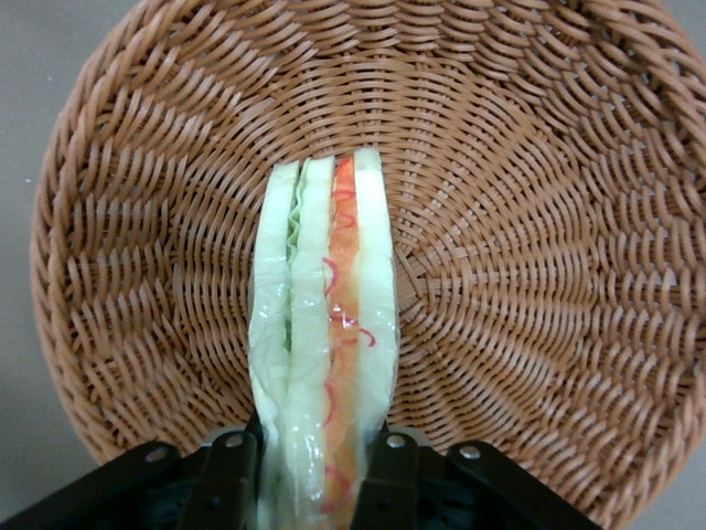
> For the log: distance between the point at (88, 85) and the point at (346, 420)? I need it in mm. Digits only.
156
> Which is farther from the spot the photo was taken from, the point at (88, 85) or the point at (363, 331)?
point at (88, 85)
> Does the point at (495, 273) appear deeper in the image than the sandwich at (322, 332)? Return a boolean.
True
> Between the point at (64, 229) and the sandwich at (322, 332), how far is it? I need it in mm. Digits only.
122
> In this picture, how far from the camera is the point at (346, 420)? I need it in mm. Digits only.
123
